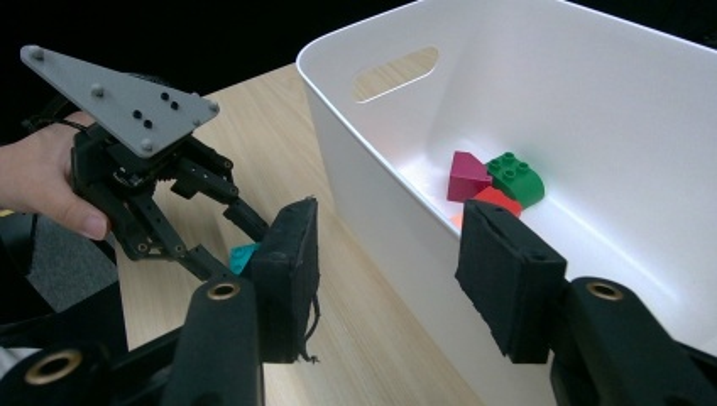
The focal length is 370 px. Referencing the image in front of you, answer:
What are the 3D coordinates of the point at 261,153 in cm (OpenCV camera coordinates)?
(-10.5, -5.4, 40.0)

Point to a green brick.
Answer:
(514, 178)

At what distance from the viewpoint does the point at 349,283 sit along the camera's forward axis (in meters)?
0.287

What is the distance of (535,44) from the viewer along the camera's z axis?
270mm

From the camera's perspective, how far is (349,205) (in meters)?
0.269

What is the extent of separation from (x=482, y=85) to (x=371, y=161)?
0.198m

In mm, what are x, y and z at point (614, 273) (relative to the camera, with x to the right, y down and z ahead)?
(187, 52, 266)

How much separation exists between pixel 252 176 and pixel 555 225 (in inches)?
11.14

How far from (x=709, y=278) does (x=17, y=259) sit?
1.510 metres

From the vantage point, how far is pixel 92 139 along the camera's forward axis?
0.226 meters

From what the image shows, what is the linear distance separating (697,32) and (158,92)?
1.939 meters

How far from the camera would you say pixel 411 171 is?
0.348 metres

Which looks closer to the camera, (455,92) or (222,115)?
(455,92)

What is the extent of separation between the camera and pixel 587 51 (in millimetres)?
241

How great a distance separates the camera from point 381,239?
23.3cm

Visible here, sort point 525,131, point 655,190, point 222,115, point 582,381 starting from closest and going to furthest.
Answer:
point 582,381
point 655,190
point 525,131
point 222,115

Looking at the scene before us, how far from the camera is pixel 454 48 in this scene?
30.2cm

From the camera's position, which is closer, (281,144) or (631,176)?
(631,176)
